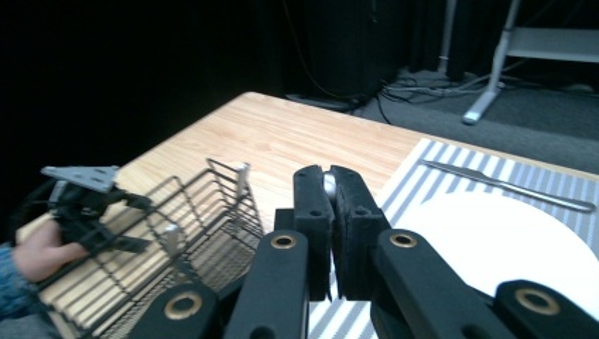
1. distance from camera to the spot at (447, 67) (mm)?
2057 millimeters
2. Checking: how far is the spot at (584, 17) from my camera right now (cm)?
161.5 centimeters
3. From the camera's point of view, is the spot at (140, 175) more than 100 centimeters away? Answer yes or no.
no
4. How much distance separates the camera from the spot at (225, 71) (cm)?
163.8 centimeters
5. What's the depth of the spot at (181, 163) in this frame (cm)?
62.4 centimeters
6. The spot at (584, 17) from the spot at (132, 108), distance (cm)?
231.0 centimeters
